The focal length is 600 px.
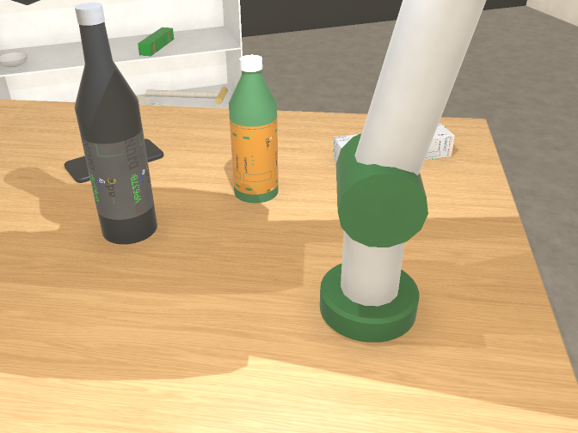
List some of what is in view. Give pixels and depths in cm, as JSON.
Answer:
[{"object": "bottle", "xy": [254, 135], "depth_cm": 81.0}]

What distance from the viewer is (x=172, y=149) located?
101.3cm

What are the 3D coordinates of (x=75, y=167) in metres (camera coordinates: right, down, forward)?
(-0.345, -0.080, 0.948)

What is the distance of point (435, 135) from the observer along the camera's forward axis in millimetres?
964

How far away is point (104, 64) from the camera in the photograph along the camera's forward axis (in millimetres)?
676

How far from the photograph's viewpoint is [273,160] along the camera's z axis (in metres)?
0.847

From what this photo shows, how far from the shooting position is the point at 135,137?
0.722m

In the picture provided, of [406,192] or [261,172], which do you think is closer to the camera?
[406,192]

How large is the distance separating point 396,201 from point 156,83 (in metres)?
1.954

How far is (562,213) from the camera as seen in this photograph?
205.3 centimetres

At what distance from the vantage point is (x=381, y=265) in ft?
1.994

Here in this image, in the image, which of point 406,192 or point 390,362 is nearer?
point 406,192

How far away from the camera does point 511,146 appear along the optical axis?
2.459 metres

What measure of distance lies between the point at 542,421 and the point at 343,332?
20.4cm

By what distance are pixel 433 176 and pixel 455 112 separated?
1.920m

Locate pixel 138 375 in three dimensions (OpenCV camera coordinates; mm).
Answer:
(-154, 163, 602)

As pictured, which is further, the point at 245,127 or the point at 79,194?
the point at 79,194

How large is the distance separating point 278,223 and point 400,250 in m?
0.252
